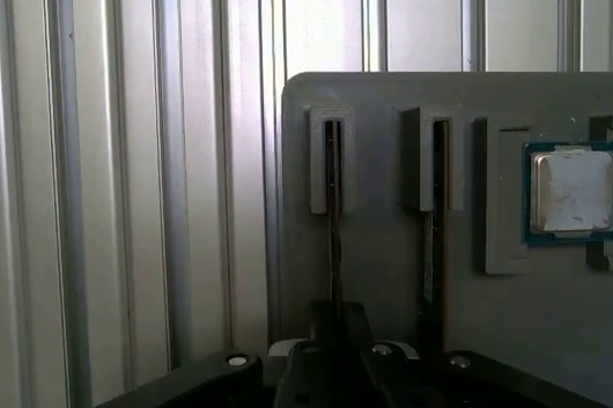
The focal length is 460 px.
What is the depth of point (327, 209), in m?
0.168
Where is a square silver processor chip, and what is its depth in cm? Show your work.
Position in the image: (573, 178)
Endpoints: (572, 233), (573, 146)
Size in pixels = sqrt((573 - 572)^2 + (233 - 146)^2) = 87 px
Real size: about 3.2 cm
Depth = focal length * real size / size in pixels = 460 * 3.2 / 87 = 16.9 cm
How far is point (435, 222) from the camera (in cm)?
15.9
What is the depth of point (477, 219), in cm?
17.1
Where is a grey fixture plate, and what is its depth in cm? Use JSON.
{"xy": [577, 314], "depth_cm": 17.8}
